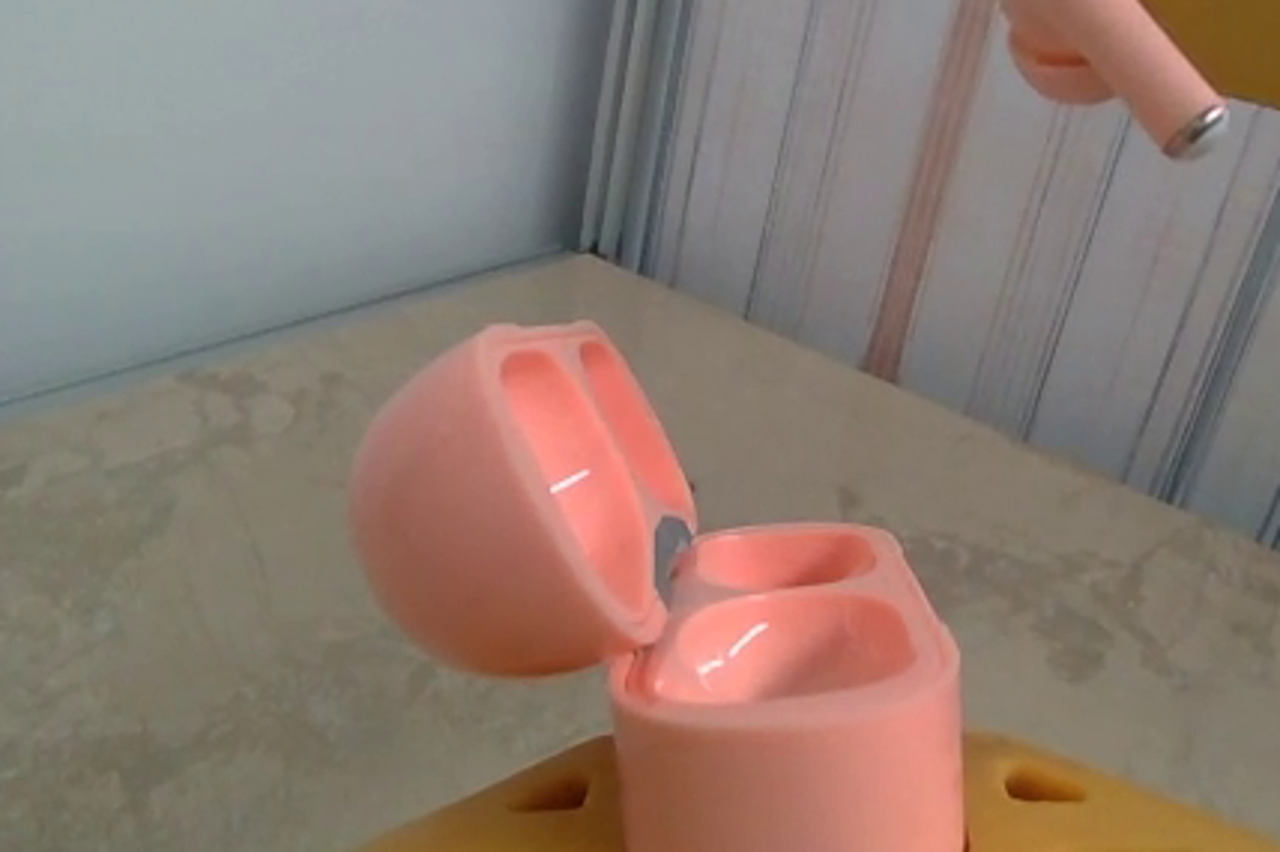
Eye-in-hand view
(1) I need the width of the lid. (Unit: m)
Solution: 0.020 metres
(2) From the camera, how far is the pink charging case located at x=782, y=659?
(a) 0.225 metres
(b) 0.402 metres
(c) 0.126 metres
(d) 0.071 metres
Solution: d
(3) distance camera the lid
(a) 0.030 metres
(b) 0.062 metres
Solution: b
